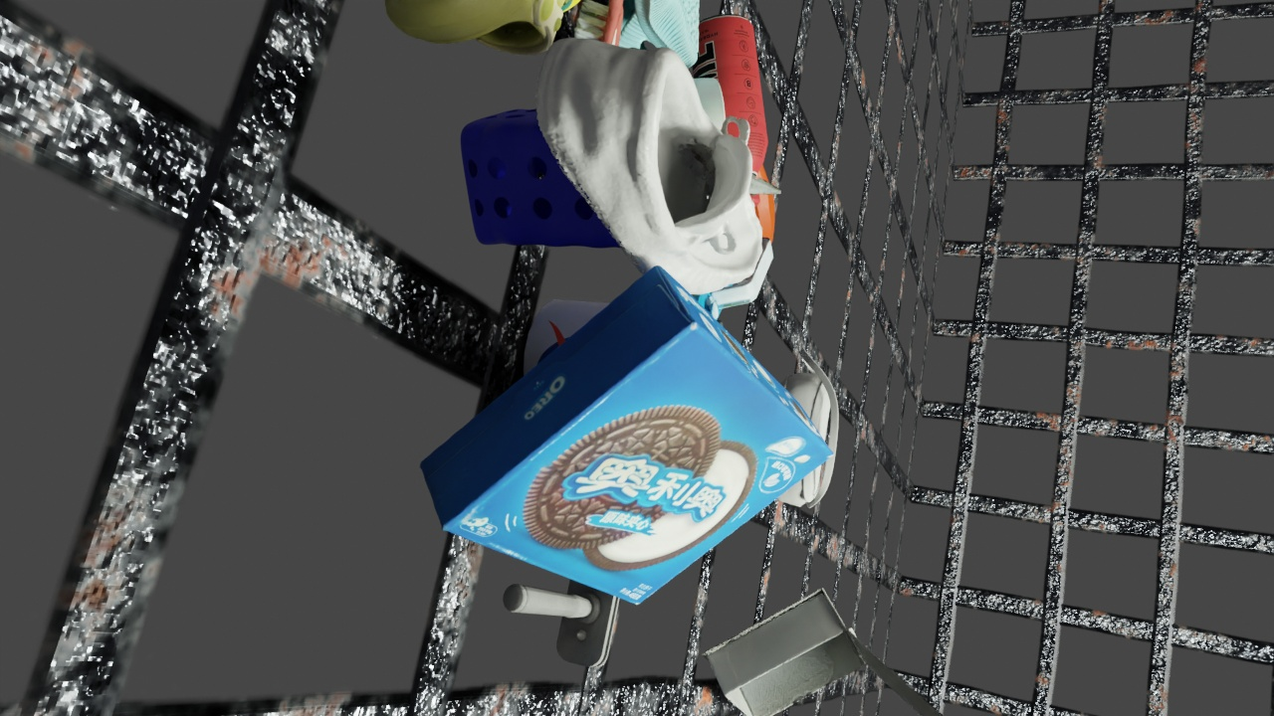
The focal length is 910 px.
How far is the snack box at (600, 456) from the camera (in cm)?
61.8
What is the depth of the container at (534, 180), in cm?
58.6
